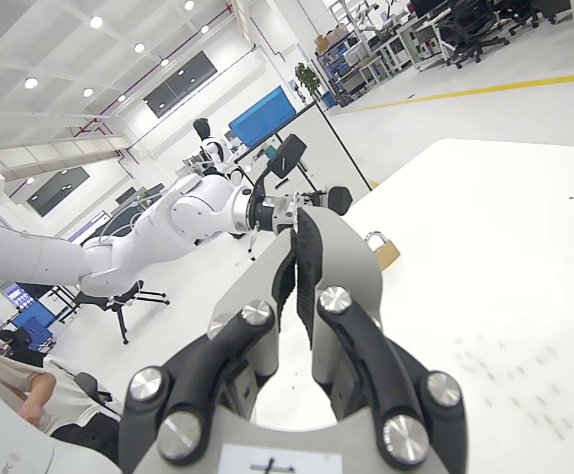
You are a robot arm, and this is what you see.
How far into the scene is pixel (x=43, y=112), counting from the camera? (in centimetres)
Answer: Around 477.1 cm.
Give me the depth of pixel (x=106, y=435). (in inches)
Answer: Around 44.2 in.
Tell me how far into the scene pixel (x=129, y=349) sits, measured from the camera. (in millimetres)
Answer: Around 3388 mm.
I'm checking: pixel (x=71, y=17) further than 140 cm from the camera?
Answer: Yep.
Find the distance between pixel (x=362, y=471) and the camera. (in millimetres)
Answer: Around 53 mm.
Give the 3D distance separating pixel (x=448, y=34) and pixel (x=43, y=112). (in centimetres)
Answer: Around 632.0 cm.
